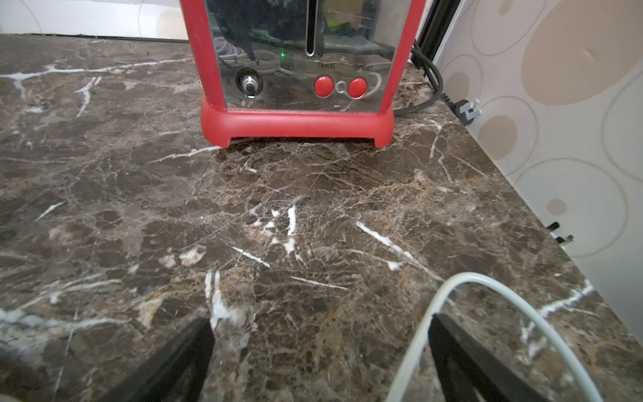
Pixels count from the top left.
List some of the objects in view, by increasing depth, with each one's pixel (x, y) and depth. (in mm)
- white cable: [411, 359]; 135 mm
- red toaster: [289, 68]; 166 mm
- black power cord: [434, 77]; 349 mm

